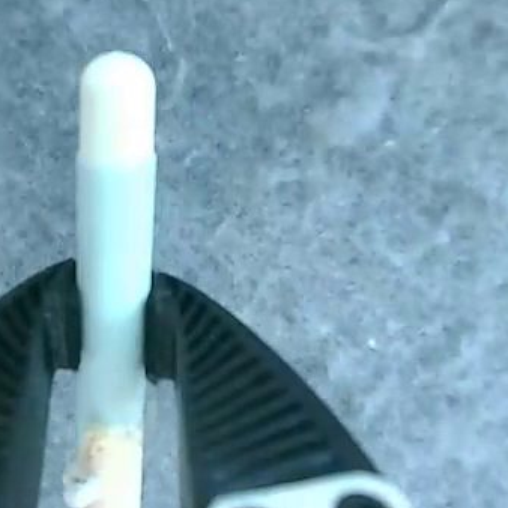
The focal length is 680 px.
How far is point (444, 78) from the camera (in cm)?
16.3
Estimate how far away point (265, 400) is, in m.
0.09
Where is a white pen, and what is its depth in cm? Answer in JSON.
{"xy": [116, 93], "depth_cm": 10.7}
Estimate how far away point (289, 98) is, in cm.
16.6
